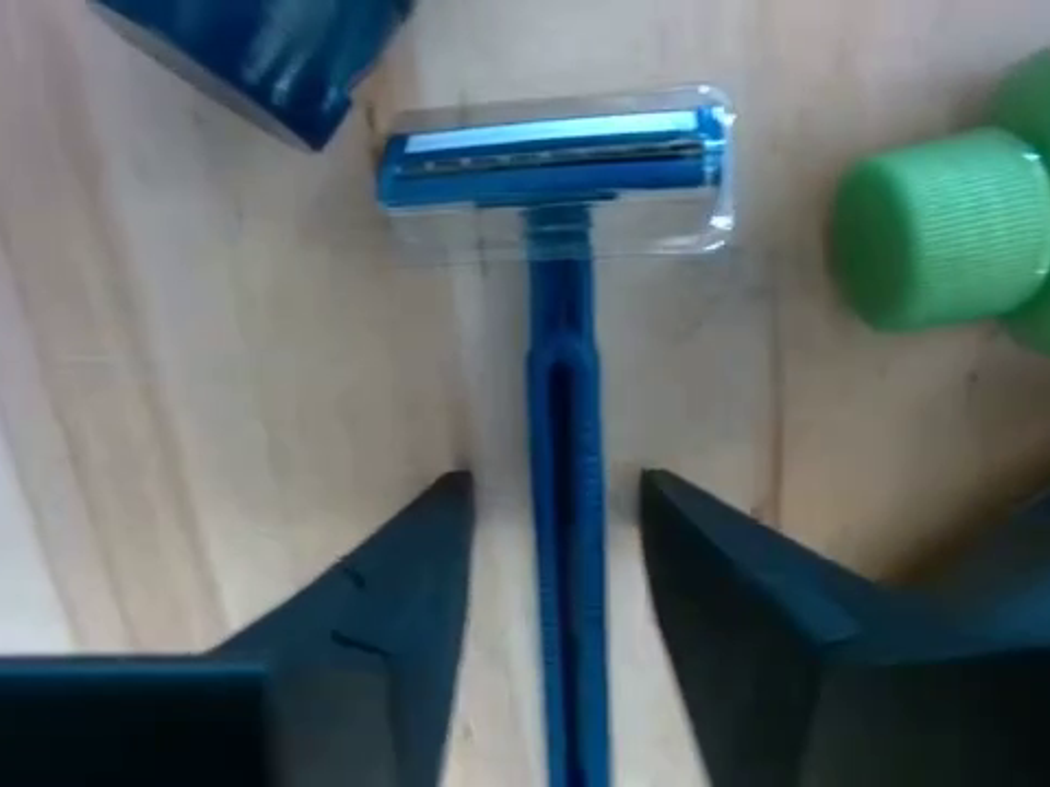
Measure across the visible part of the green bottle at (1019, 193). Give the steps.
True size ≈ 3.2 cm
Opposite edges: (1019, 71), (1019, 339)
Apparent size = 339 - 71 = 268 px
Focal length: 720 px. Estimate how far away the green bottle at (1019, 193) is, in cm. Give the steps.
Depth = focal length · true size / apparent size = 720 · 3.2 / 268 = 8.6 cm
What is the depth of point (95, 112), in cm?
8.6
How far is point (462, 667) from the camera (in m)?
0.11
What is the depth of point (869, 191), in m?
0.09
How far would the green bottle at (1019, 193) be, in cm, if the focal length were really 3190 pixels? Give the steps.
Depth = focal length · true size / apparent size = 3190 · 3.2 / 268 = 38.1 cm
